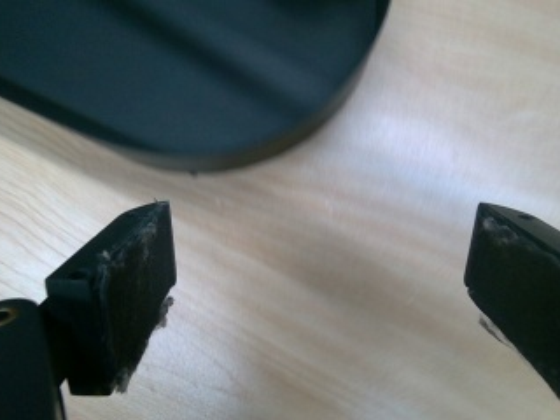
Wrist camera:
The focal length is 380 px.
The camera is separated from point (387, 310) by 0.15 m.
The z-distance from the camera to point (445, 263) is 0.15 m.
Point (303, 326) lies at a distance from point (387, 310) of about 0.03 m.
The camera sees point (247, 48) at a depth of 0.16 m.
The distance from the camera to point (9, 177) is 0.16 m.
The estimated distance from point (9, 177) to point (445, 263) is 0.19 m.
Point (303, 326) appears at a camera distance of 0.15 m.
